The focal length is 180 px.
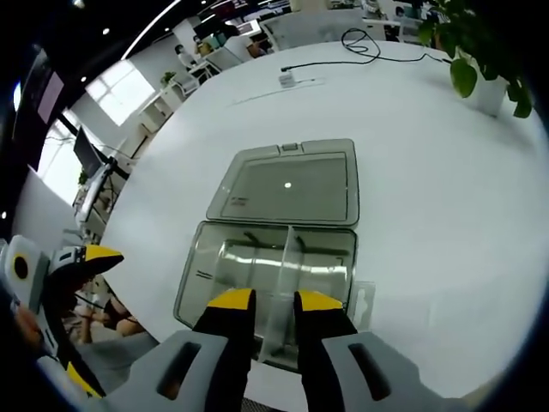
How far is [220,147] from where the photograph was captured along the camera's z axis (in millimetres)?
348

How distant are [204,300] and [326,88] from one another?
0.453 metres

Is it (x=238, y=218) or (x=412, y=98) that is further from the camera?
(x=412, y=98)

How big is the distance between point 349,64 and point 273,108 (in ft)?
1.006

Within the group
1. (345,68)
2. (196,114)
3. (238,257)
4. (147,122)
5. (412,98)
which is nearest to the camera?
(238,257)

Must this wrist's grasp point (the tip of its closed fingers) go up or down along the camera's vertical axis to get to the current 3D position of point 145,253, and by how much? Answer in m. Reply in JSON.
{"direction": "down", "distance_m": 0.027}

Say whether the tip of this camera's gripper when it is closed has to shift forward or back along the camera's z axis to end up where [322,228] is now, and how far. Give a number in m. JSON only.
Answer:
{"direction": "forward", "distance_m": 0.023}

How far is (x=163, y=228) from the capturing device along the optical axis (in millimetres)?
297

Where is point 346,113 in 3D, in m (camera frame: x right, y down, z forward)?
(0.123, -0.166, 0.266)

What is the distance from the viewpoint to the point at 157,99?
3131mm

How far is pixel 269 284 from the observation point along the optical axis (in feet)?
0.587

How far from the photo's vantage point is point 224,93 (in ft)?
1.824

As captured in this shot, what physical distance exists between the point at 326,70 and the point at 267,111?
0.240 metres

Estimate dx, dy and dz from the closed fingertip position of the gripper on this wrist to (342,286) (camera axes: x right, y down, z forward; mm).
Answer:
(59, 10, 25)

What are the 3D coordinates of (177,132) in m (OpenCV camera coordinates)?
(-0.342, -0.270, 0.531)

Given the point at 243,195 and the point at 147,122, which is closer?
the point at 243,195

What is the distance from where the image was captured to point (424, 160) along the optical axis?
0.174 meters

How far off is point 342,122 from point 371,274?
0.233 m

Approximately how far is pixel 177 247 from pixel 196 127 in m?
0.389

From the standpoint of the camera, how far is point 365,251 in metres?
0.160

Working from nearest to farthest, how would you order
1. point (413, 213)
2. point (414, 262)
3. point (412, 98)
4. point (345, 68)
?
point (414, 262) → point (413, 213) → point (412, 98) → point (345, 68)

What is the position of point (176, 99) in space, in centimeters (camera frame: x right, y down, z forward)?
(-203.1, -226.3, 280.3)

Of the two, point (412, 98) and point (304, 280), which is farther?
point (412, 98)

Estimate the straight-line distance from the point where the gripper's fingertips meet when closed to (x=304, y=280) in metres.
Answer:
0.051

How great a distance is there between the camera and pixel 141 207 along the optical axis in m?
0.381

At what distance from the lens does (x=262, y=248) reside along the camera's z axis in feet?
0.663

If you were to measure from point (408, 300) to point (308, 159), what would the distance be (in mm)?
194
